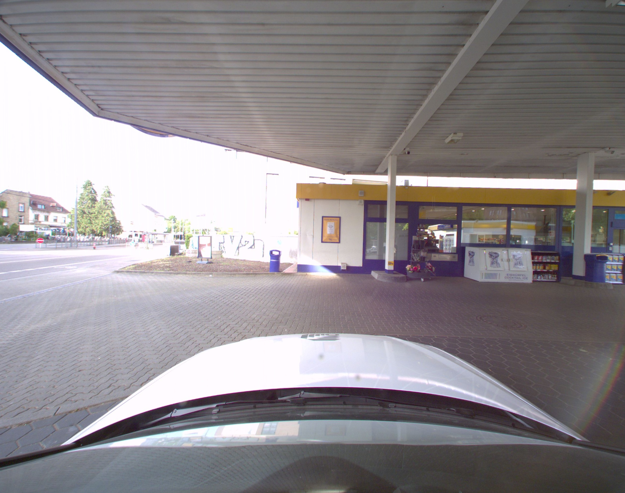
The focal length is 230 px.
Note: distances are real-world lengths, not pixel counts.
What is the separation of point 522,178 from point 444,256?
5622mm

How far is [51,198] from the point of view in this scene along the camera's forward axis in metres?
71.3

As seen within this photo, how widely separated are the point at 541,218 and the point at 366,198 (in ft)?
37.3

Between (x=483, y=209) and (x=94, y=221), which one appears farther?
(x=94, y=221)

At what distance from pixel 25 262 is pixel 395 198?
71.9ft

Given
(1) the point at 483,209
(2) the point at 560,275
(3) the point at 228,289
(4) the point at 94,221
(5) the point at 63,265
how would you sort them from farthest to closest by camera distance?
(4) the point at 94,221, (5) the point at 63,265, (1) the point at 483,209, (2) the point at 560,275, (3) the point at 228,289

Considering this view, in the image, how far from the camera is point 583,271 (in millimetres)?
8150

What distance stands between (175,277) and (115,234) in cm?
7635

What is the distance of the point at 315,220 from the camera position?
9.36m

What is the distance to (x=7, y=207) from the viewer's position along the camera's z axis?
57264 millimetres

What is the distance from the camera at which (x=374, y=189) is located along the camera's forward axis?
9.22 m

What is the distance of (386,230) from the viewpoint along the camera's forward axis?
29.7ft

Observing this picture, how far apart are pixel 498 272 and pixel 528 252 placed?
4.40 ft

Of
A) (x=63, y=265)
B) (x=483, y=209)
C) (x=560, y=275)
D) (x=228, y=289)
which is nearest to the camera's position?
(x=228, y=289)

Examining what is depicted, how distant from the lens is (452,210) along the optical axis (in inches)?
429

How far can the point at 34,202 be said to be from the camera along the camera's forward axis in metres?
64.1

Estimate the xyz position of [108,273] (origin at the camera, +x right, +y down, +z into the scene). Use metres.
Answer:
(-10.02, 1.33, 11.24)

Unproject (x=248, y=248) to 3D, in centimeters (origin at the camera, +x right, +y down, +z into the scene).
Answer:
(-484, 24, 1665)

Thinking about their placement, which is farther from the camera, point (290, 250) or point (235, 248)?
point (235, 248)

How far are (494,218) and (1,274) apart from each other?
24.7 meters

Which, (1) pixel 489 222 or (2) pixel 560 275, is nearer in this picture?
(2) pixel 560 275

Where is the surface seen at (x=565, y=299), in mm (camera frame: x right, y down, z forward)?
(6574, 1424, 6183)

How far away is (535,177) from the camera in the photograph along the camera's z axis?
10562mm
